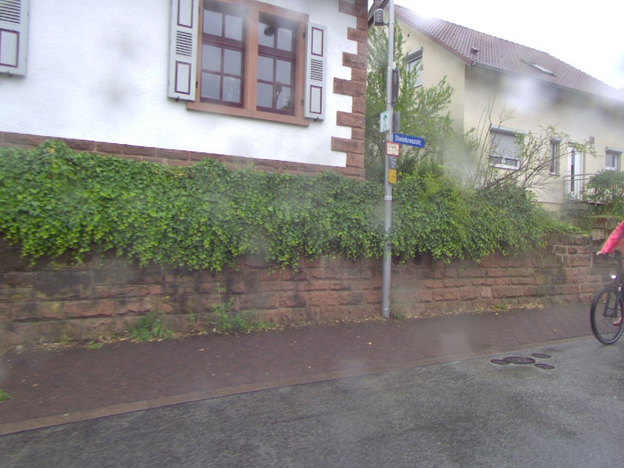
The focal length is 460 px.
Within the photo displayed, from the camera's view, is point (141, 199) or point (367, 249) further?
point (367, 249)

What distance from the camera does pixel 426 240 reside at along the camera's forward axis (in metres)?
7.64

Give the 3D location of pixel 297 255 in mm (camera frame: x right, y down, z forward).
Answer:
(-211, 293, 6610)

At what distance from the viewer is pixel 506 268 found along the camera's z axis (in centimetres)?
867

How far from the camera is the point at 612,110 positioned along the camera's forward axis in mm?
18897

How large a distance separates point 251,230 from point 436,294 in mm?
3415

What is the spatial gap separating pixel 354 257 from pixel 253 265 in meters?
1.65

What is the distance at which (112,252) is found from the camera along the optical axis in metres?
5.44

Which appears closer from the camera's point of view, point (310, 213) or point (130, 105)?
point (310, 213)

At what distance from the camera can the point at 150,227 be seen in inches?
219

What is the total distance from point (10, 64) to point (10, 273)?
11.5ft

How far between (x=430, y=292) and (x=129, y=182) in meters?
4.95

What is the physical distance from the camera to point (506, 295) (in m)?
8.45

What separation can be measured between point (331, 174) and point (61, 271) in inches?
152

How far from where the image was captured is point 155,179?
18.6 feet

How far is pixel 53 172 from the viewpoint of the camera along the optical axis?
16.8 ft

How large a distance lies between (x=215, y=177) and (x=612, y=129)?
1902cm

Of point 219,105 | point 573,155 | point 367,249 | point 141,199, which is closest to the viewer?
point 141,199

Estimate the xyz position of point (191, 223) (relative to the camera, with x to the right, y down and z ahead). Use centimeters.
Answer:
(-151, -13, 578)

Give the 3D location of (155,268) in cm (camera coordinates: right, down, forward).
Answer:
(-192, 41, 563)

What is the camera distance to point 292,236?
654 cm

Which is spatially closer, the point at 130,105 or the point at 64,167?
the point at 64,167

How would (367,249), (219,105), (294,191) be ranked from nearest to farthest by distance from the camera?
(294,191) < (367,249) < (219,105)
